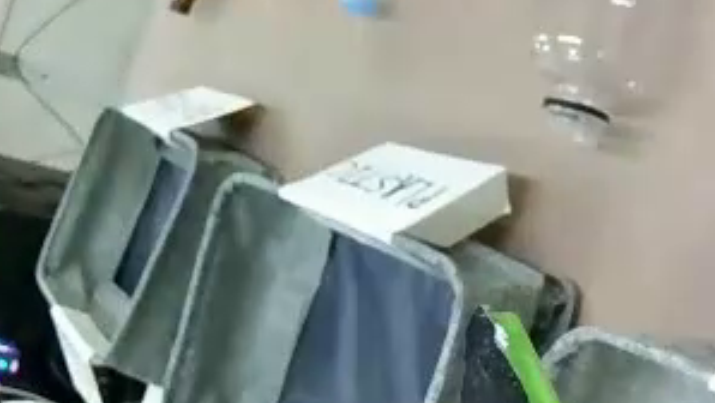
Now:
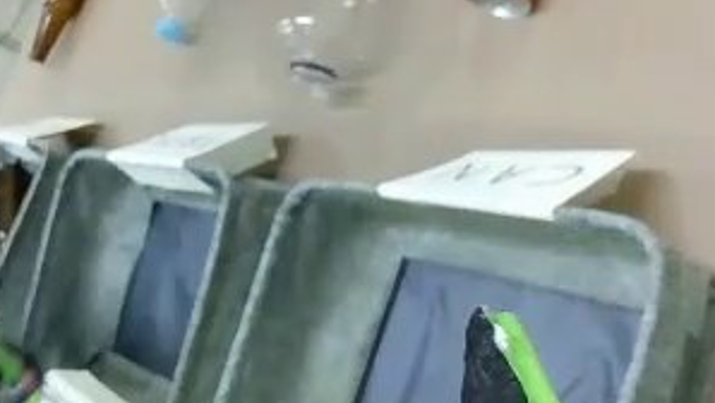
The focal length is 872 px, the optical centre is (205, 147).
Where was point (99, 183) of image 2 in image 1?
[263, 206]
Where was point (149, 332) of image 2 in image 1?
[325, 402]
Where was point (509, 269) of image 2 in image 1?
out of view
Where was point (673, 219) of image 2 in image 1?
out of view
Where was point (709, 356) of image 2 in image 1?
out of view
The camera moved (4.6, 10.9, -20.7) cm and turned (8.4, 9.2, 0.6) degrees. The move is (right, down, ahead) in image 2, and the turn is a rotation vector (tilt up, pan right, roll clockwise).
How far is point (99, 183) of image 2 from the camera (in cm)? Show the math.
Match in image 1: (263, 206)
Lens distortion: small
With the camera's turn undone = (263, 206) rotated by (-8.4, -9.2, -0.6) degrees = (123, 337)
Disparity in y = 337 - 183 = 154 px
Pixels from centre = 337 - 147 = 190 px
Depth = (focal length * move down - pixels from centre * move ahead) / disparity = (872 * 10.9 - 190 * (-20.7)) / 154 = (9504.8 - (-3933)) / 154 = 13437.8 / 154 = 87.3 cm
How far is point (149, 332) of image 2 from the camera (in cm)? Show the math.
Match in image 1: (325, 402)
Lens distortion: too large to triangulate
Estimated depth: about 81.4 cm
